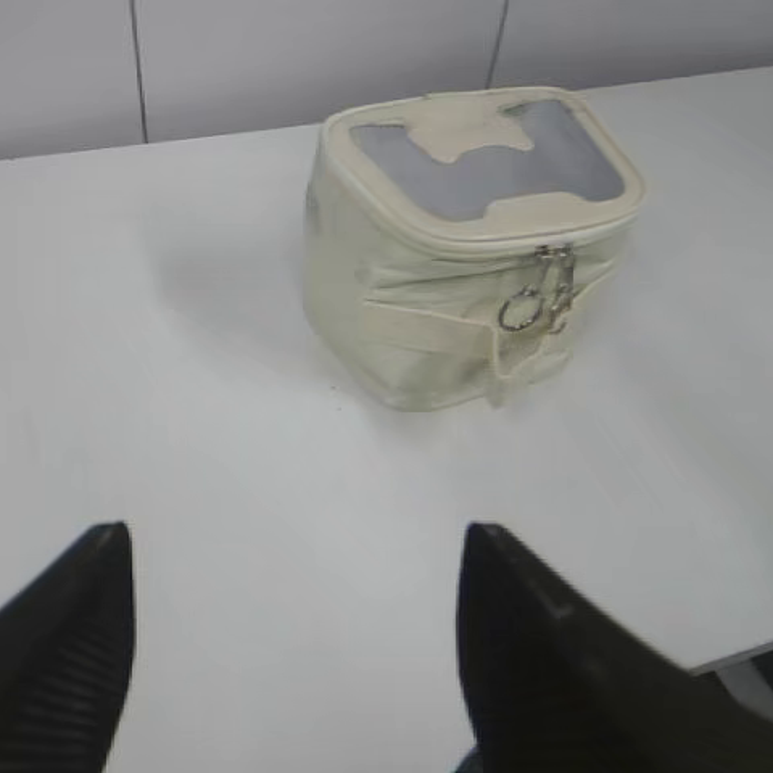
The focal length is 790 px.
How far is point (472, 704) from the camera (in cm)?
11.1
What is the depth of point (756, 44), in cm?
92.9
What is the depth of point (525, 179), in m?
0.438
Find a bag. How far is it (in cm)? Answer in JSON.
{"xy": [471, 242], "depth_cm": 39.7}
